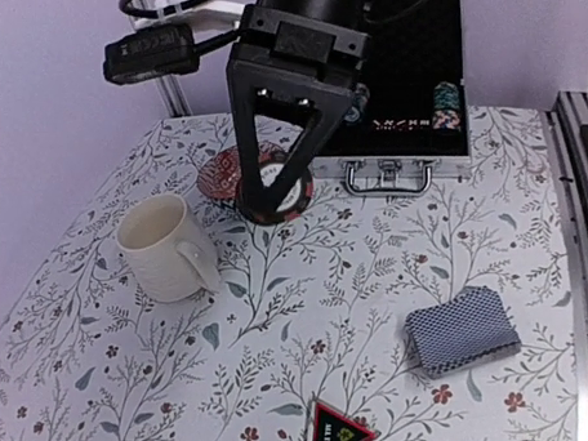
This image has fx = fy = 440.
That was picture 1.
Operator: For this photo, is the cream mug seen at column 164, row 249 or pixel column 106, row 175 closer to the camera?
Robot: the cream mug seen at column 164, row 249
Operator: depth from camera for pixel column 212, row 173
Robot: 568 mm
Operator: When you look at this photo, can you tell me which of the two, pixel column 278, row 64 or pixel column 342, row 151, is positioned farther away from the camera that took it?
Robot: pixel column 342, row 151
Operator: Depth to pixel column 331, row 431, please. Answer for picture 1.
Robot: 329 mm
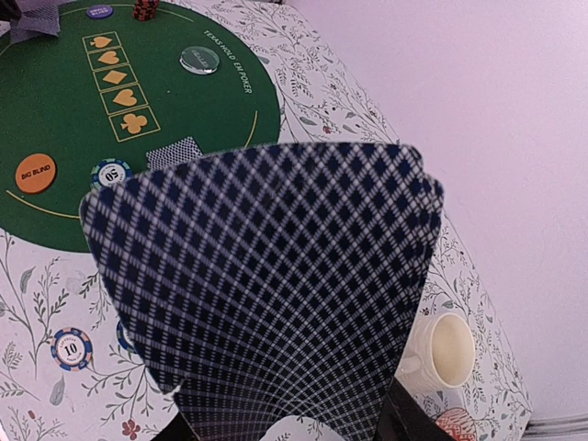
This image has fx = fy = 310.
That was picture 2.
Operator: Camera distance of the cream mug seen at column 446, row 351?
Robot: 340 mm
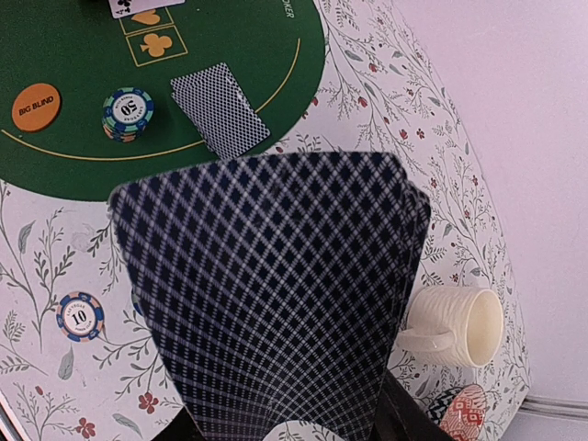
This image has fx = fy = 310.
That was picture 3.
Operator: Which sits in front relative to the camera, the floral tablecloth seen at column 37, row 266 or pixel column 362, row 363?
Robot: pixel column 362, row 363
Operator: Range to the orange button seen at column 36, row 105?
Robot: 196 mm
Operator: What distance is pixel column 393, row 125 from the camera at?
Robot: 392 mm
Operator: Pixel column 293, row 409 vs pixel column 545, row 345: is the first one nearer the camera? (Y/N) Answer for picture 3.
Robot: Y
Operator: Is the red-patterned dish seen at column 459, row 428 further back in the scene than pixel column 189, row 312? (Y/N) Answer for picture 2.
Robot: Y
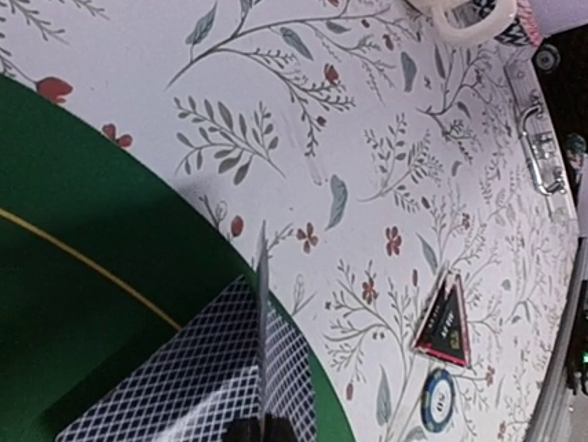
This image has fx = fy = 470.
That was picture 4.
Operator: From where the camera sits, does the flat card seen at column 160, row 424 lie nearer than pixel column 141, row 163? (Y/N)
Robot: Y
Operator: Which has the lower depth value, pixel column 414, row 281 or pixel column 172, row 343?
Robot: pixel column 172, row 343
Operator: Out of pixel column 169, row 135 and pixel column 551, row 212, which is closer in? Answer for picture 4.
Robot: pixel column 169, row 135
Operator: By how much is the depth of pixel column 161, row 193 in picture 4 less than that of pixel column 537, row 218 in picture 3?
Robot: 273 mm
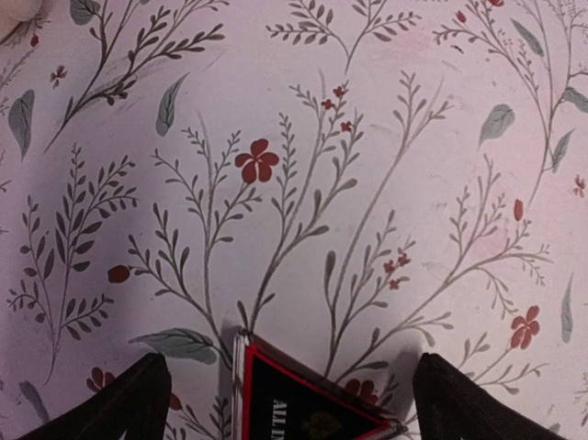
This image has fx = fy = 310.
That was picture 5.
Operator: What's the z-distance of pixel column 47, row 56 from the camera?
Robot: 102 mm
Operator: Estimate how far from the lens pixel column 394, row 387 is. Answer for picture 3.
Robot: 73 mm
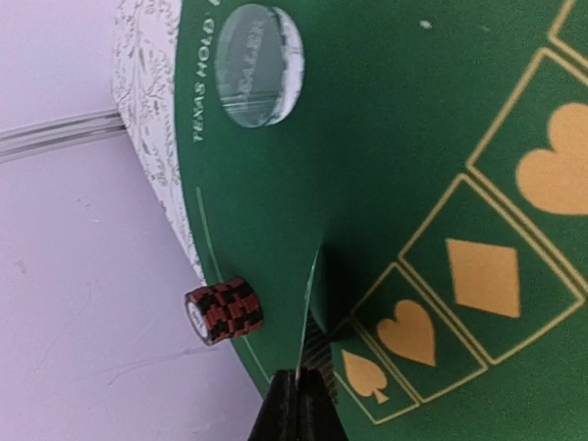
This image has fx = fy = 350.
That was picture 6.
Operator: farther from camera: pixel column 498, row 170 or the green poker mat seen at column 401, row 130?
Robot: the green poker mat seen at column 401, row 130
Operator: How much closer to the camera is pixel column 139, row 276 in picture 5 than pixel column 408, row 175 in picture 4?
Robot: 175 mm
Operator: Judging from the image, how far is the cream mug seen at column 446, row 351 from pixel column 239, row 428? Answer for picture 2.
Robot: 356 mm
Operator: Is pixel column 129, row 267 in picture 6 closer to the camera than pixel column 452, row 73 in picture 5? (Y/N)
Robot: N
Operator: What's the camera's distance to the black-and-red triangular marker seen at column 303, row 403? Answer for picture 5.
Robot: 92 mm
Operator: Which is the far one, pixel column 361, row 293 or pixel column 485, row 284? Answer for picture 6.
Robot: pixel column 361, row 293
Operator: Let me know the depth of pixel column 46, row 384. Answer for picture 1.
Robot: 436 mm
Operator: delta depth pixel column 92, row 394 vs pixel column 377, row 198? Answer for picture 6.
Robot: 142 mm
